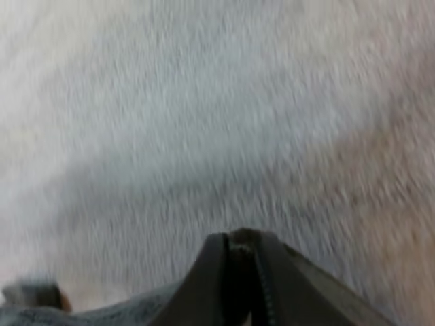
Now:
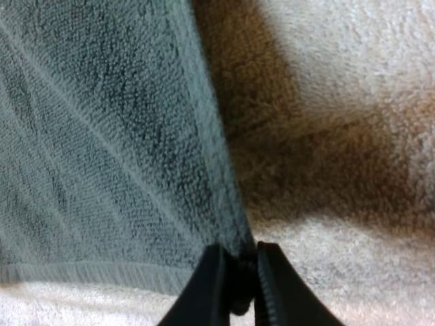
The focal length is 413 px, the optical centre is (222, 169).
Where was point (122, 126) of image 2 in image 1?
out of view
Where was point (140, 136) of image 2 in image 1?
out of view
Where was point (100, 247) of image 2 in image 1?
out of view
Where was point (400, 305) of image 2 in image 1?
out of view
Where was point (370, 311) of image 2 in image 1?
out of view
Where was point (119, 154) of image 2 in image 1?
out of view
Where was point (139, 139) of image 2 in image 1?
out of view
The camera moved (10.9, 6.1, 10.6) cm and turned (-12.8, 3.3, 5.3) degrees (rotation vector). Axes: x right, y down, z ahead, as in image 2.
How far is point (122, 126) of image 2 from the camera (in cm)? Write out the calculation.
In image 1: out of view, so can't triangulate
Estimated depth ≈ 15.4 cm
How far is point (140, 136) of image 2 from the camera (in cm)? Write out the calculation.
In image 1: out of view, so can't triangulate
Estimated depth ≈ 15.0 cm
